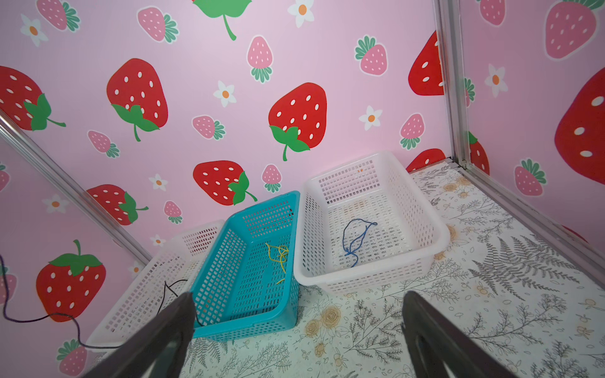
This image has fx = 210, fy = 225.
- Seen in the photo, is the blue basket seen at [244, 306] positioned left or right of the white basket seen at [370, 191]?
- left
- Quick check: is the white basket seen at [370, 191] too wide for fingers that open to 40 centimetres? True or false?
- false
